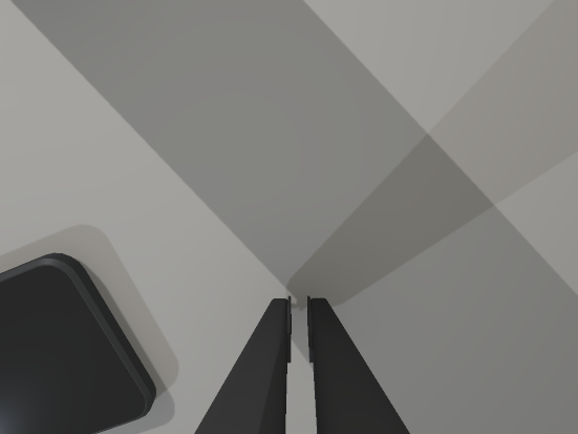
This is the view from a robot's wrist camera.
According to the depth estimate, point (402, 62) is 123 millimeters from the camera.
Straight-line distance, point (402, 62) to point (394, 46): 5 millimeters.
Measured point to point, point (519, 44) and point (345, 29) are 54 millimeters apart.
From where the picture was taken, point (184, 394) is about 158 millimeters away.
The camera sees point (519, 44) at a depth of 121 millimeters.
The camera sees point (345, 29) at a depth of 120 millimeters.
